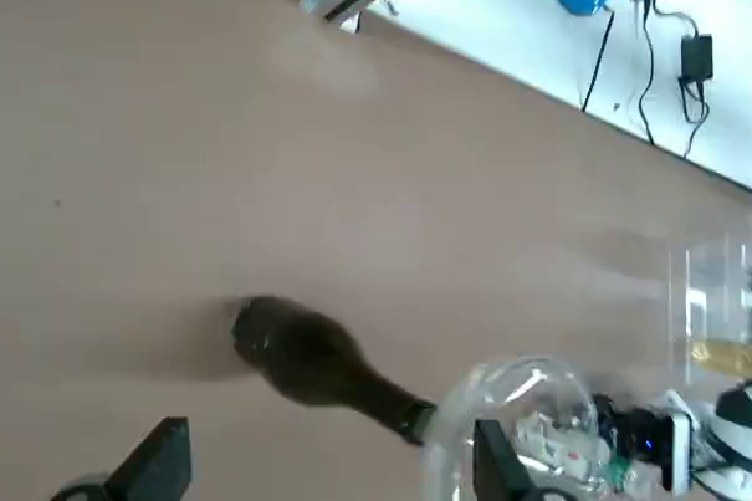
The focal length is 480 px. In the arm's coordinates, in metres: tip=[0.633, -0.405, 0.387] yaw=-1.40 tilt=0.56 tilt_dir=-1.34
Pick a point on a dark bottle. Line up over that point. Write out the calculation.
Dark bottle: at (303, 352)
Where the gripper would land: (153, 288)
Offset right in the image ≈ 0.092 m
Offset up in the image ≈ -0.042 m
Image right, in the arm's axes = (cos(yaw), sin(yaw)) = (cos(-1.40), sin(-1.40)) = (0.170, -0.985)
Image up, in the arm's axes = (-sin(yaw), cos(yaw)) = (0.985, 0.170)
Move = offset right × image right + offset up × image up = 0.092 × (0.170, -0.985) + (-0.042) × (0.985, 0.170) = (-0.026, -0.098) m
Target = tip + move = (0.633, -0.405) + (-0.026, -0.098) = (0.607, -0.503) m
Distance to move = √((-0.026)² + (-0.098)²) = 0.101 m
Lined up to begin with (within 0.02 m)? 0.101 ≥ 0.02, so no
